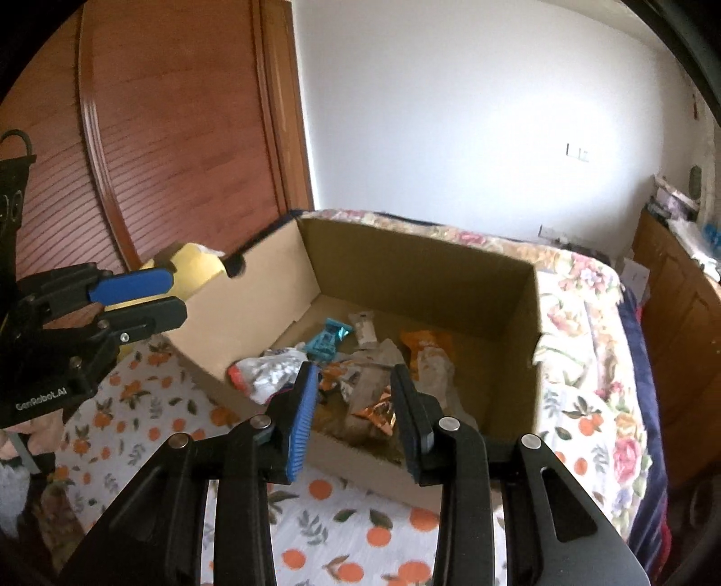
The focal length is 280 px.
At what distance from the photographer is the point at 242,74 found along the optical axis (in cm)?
71.1

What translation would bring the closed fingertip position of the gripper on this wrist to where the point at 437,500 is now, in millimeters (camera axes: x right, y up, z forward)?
(54, -97, 12)

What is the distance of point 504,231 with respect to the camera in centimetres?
168.6

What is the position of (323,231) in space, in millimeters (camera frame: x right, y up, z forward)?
(-38, 87, 352)

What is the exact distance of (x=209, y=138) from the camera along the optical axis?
28.41 inches

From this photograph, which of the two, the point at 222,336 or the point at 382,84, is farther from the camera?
the point at 382,84

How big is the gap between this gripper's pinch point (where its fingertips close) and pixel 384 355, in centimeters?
19.2

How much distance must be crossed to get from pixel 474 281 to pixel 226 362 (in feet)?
0.95

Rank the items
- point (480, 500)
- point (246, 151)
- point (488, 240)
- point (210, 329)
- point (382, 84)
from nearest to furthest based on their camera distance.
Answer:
point (480, 500) → point (210, 329) → point (246, 151) → point (488, 240) → point (382, 84)

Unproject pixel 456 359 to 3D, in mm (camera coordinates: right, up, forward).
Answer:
(121, -73, 307)

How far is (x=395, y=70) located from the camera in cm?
132.9

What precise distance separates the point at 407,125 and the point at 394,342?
173.3cm

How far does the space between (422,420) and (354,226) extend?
278 millimetres

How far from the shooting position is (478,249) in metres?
0.27

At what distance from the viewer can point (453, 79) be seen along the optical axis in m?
1.23

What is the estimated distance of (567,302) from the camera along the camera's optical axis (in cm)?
73.3

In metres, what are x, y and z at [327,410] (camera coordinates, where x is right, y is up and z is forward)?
(-0.027, -0.117, 0.271)

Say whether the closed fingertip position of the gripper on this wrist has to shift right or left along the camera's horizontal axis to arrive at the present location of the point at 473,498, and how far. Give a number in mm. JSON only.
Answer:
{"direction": "right", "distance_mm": 26}

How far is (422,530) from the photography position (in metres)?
0.17

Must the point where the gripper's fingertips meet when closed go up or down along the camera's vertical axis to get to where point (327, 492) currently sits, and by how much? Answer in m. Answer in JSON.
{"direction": "down", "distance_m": 0.139}

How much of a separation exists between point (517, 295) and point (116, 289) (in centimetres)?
35.3

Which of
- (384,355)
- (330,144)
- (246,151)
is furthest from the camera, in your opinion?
(330,144)

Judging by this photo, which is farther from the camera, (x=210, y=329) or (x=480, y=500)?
(x=210, y=329)

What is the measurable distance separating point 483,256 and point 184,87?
3.080ft

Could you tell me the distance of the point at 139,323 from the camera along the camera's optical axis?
0.11 meters

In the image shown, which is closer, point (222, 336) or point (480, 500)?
point (480, 500)

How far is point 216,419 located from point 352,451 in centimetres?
21.5
